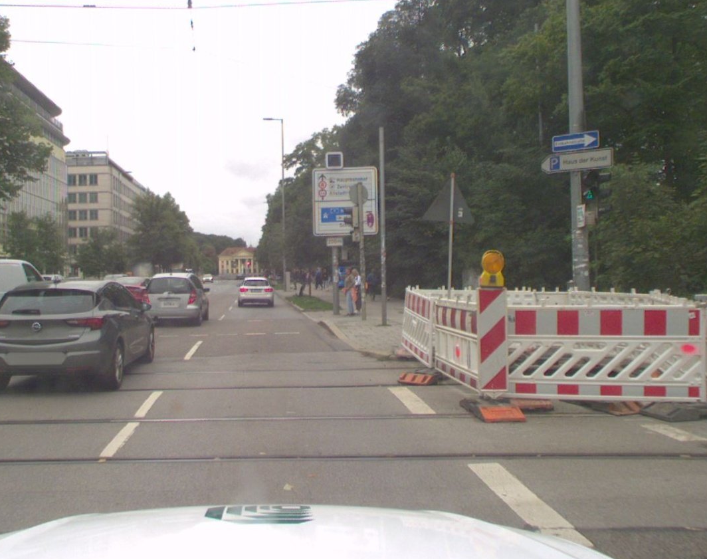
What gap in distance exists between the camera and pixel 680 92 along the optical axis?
2143 centimetres

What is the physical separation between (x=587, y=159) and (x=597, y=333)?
2121 cm

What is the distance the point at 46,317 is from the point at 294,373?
371cm

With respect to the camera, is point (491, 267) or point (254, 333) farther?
point (491, 267)

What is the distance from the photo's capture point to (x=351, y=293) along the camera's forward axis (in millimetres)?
23036

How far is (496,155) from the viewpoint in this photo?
30806 millimetres

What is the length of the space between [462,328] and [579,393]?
1.33 metres

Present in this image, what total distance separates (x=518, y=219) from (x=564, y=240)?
182 cm

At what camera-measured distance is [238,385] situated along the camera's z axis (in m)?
8.35

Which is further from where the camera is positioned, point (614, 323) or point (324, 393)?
point (324, 393)

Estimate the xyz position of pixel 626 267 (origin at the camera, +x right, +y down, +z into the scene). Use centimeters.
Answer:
(644, -32, 1708)

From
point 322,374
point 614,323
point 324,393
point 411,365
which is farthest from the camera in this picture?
point 411,365

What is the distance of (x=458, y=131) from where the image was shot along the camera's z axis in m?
30.9

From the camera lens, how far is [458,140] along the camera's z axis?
104 ft

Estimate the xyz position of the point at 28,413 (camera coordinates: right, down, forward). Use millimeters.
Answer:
(-3519, 1435, 6508)

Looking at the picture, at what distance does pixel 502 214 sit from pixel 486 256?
171 cm

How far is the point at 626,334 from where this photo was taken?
272 inches

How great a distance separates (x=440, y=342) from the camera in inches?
351

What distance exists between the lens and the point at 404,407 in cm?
725

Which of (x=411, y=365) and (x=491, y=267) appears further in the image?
(x=491, y=267)

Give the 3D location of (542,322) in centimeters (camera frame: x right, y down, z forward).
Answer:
(183, 42, 695)

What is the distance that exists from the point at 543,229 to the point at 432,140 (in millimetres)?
5645

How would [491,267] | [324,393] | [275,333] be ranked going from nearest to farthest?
[324,393] < [275,333] < [491,267]
